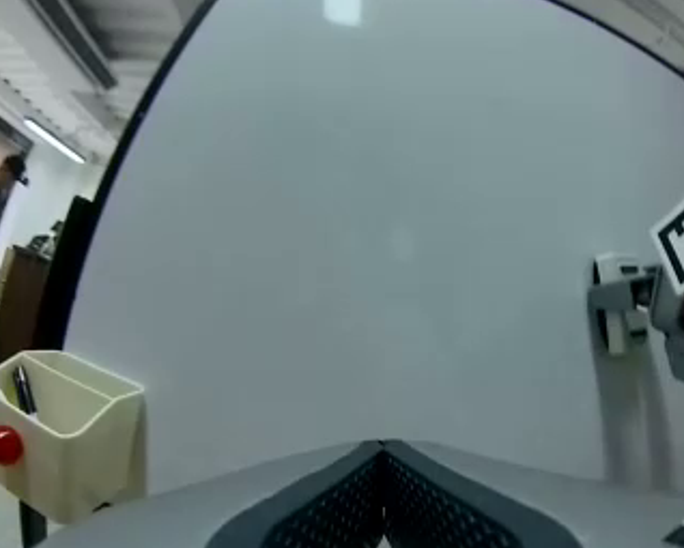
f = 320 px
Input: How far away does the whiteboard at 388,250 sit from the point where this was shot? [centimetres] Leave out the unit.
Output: 31.5
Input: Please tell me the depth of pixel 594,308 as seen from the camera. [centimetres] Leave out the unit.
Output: 30.2
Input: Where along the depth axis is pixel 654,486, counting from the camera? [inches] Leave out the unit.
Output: 10.2
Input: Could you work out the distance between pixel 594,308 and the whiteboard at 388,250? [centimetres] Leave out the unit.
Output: 25.0
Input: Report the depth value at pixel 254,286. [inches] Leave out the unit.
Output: 12.1
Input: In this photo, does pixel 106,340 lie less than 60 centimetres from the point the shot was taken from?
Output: yep
